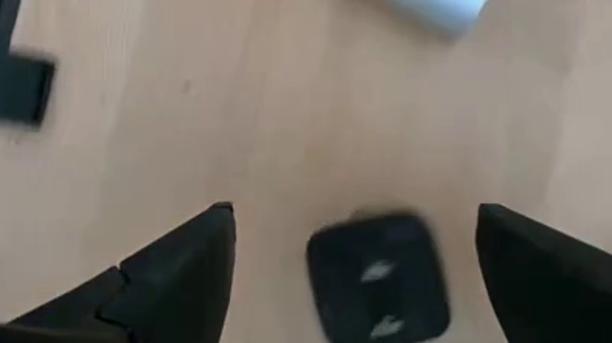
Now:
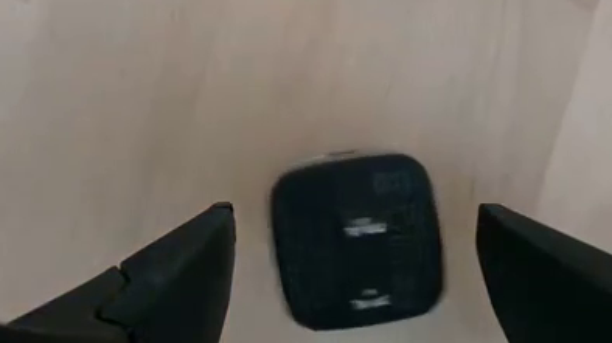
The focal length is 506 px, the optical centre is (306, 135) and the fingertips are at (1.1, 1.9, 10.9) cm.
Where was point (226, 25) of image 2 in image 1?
[263, 109]
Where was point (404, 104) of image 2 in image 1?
[413, 164]
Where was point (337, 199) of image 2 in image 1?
[359, 247]
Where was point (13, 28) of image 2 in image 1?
[96, 126]
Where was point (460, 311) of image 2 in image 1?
[471, 336]
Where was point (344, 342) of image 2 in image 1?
out of view
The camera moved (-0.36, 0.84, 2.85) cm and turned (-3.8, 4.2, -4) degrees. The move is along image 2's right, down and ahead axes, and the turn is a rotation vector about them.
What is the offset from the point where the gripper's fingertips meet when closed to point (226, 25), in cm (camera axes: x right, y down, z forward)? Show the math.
Match in image 1: (263, 109)
Lens distortion: small
Without the rotation = (263, 109) rotated by (3.8, -4.2, 4) degrees = (228, 71)
Parallax in y = 71 - 25 = 46 px
Pixels from centre = 71 - 135 = -64 px
Depth = (focal length * move down - pixels from centre * move ahead) / parallax = (506 * 0.84 - (-64) * 2.85) / 46 = (425.04 - (-182.4)) / 46 = 607.44 / 46 = 13.2 cm
Right of the camera = (x - centre x) * depth / focal length = (226 - 306) * 13.2 / 506 = -2.1 cm
Down from the camera = (y - centre y) * depth / focal length = (25 - 135) * 13.2 / 506 = -2.9 cm
From the fingertips = (right, down, depth) - fingertips = (-2.1, -2.9, 13.2) - (1.1, 1.9, 10.9) = (-3.2, -4.8, 2.3) cm
If I closed now, would that point be between the fingertips? no
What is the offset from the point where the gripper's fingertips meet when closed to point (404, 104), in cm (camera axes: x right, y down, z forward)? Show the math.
Match in image 1: (413, 164)
Lens distortion: small
Without the rotation = (413, 164) rotated by (3.8, -4.2, 4) degrees = (374, 136)
Parallax in y = 136 - 104 = 32 px
Pixels from centre = 136 - 135 = 1 px
Depth = (focal length * move down - pixels from centre * move ahead) / parallax = (506 * 0.84 - 1 * 2.85) / 32 = (425.04 - 2.85) / 32 = 422.19 / 32 = 13.2 cm
Right of the camera = (x - centre x) * depth / focal length = (404 - 306) * 13.2 / 506 = 2.6 cm
Down from the camera = (y - centre y) * depth / focal length = (104 - 135) * 13.2 / 506 = -0.8 cm
From the fingertips = (right, down, depth) - fingertips = (2.6, -0.8, 13.2) - (1.1, 1.9, 10.9) = (1.5, -2.7, 2.3) cm
If I closed now, would that point be between the fingertips? no
